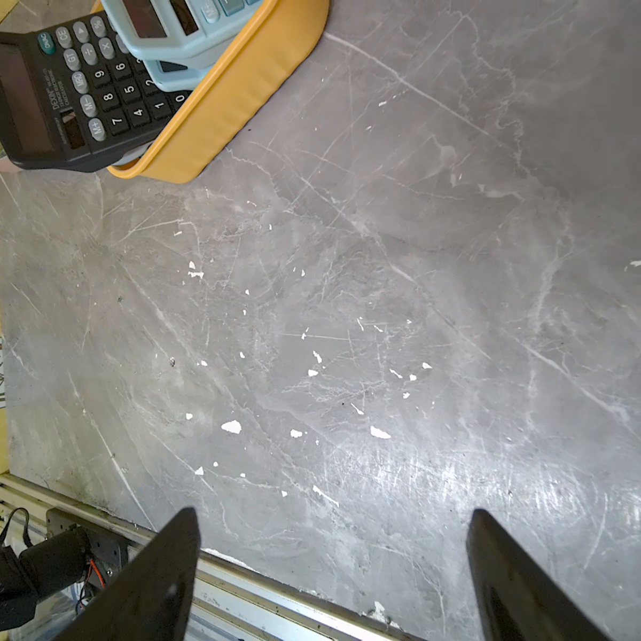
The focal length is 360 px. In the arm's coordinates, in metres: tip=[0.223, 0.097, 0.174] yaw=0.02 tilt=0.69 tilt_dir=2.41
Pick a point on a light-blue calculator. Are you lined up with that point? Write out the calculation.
Light-blue calculator: pixel (179, 32)
Spot straight below the gripper: (457, 399)
Offset right in the picture ≈ -0.175 m
Offset up in the picture ≈ 0.241 m
Picture right, in the arm's axes = (cos(yaw), sin(yaw)) = (cos(0.02), sin(0.02)) = (1.000, 0.020)
Picture up, in the arm's axes = (-sin(yaw), cos(yaw)) = (-0.020, 1.000)
Move = offset right * picture right + offset up * picture up = -0.175 * (1.000, 0.020) + 0.241 * (-0.020, 1.000) = (-0.180, 0.237) m
Goal = tip + move = (0.223, 0.097) + (-0.180, 0.237) = (0.043, 0.334) m
Length of the move = sqrt((-0.180)^2 + 0.237^2) = 0.298 m
Lined up (within 0.02 m)? 0.298 >= 0.02, so no
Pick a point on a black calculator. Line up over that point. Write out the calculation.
Black calculator: pixel (76, 103)
Spot straight below the gripper: (457, 399)
Offset right in the picture ≈ -0.278 m
Offset up in the picture ≈ 0.213 m
Picture right, in the arm's axes = (cos(yaw), sin(yaw)) = (cos(0.02), sin(0.02)) = (1.000, 0.020)
Picture up, in the arm's axes = (-sin(yaw), cos(yaw)) = (-0.020, 1.000)
Move = offset right * picture right + offset up * picture up = -0.278 * (1.000, 0.020) + 0.213 * (-0.020, 1.000) = (-0.282, 0.207) m
Goal = tip + move = (0.223, 0.097) + (-0.282, 0.207) = (-0.059, 0.304) m
Length of the move = sqrt((-0.282)^2 + 0.207^2) = 0.350 m
Already lined up (within 0.02 m)? 0.350 >= 0.02, so no
